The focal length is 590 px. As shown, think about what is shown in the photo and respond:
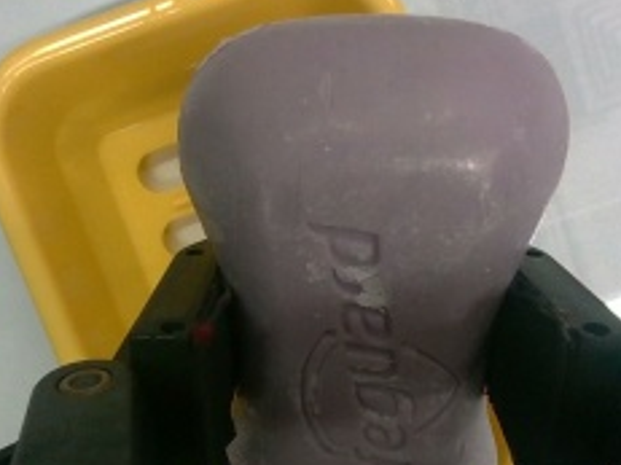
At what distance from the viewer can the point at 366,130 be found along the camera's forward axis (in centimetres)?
6.4

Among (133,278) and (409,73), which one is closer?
(409,73)

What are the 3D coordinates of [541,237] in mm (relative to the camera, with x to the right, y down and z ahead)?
(62, 2, 158)

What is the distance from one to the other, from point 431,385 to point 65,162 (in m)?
0.10

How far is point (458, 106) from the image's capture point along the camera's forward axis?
6.6cm

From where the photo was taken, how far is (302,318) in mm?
70

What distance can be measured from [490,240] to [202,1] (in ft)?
0.26

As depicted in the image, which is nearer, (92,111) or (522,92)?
(522,92)

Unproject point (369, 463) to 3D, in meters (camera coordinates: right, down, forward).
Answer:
(0.008, 0.031, 0.077)

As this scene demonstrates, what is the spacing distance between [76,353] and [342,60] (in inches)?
3.41

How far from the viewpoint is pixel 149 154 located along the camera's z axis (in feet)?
0.47

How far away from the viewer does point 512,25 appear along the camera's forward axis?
0.15 meters

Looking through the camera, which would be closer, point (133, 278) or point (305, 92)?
point (305, 92)

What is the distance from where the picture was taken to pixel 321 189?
0.213 ft

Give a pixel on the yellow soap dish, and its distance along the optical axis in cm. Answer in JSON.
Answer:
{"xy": [52, 186], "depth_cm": 13.0}

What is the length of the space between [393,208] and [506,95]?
19mm

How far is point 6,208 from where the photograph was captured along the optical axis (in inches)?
4.64

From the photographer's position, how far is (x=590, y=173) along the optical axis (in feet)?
0.51
